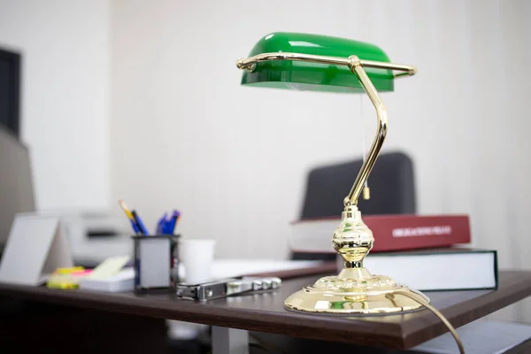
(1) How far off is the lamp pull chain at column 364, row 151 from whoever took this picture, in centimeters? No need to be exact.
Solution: 114 cm.
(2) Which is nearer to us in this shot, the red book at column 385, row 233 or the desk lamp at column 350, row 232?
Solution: The desk lamp.
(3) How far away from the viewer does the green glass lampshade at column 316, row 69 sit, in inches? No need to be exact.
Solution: 43 in.
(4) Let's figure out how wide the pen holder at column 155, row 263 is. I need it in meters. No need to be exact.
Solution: 0.07 m.
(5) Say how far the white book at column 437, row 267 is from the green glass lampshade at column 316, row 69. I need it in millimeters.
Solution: 352 mm.
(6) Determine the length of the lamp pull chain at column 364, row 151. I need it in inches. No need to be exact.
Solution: 6 in.
